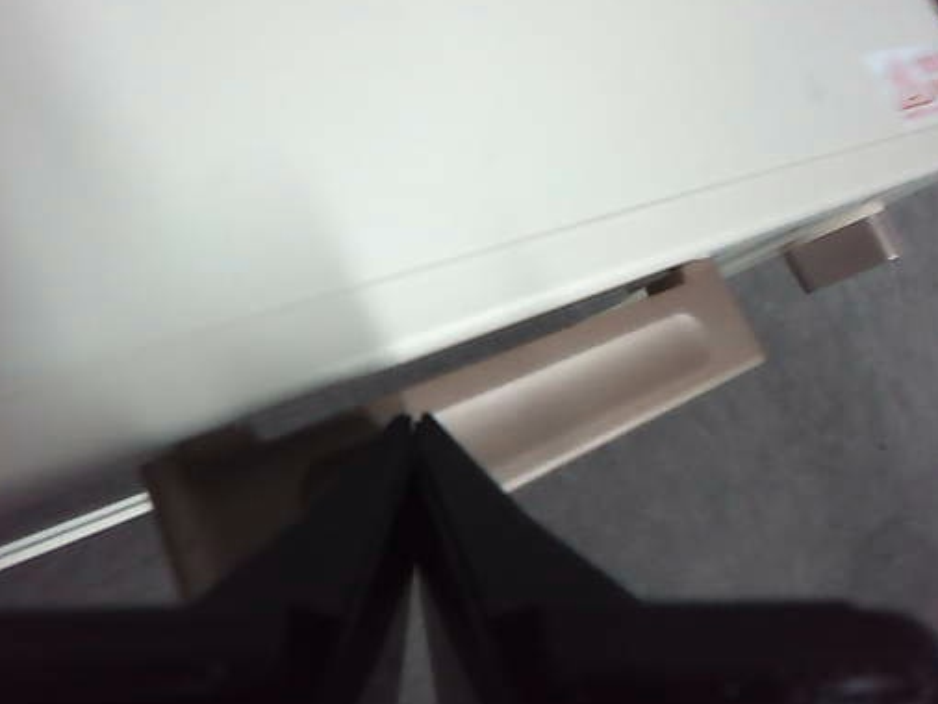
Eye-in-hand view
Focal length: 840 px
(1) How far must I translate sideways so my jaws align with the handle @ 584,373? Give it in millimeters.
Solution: 33 mm right
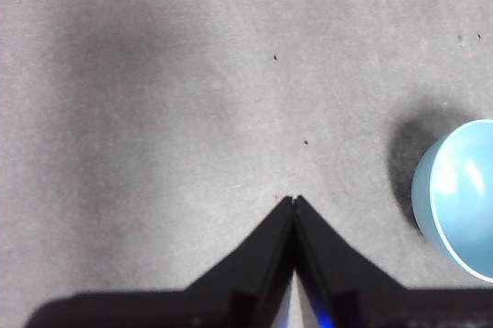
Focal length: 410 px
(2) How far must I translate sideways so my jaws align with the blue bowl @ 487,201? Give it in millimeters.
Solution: 168 mm right
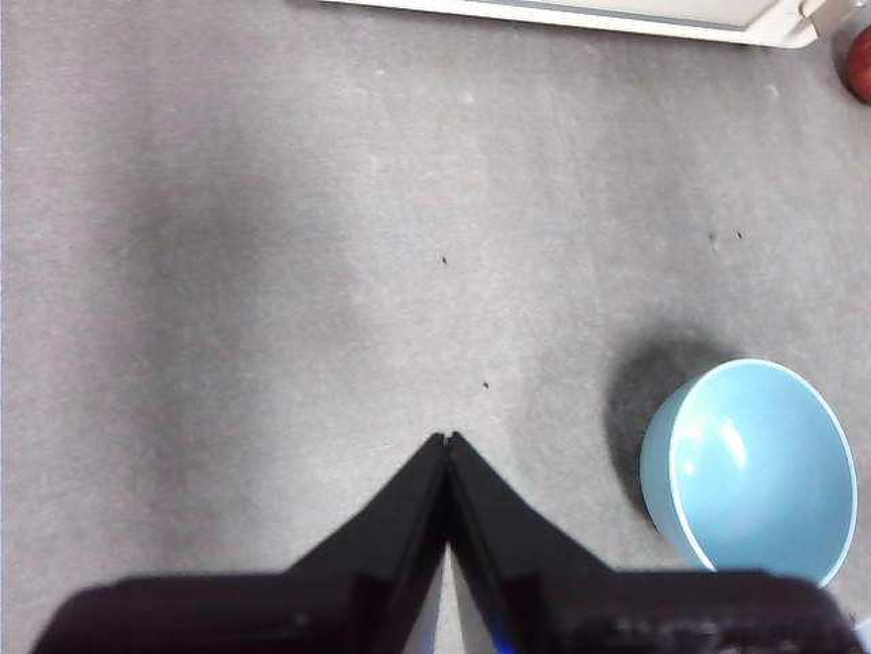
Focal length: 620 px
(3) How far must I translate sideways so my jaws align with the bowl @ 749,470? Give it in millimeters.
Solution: 179 mm right
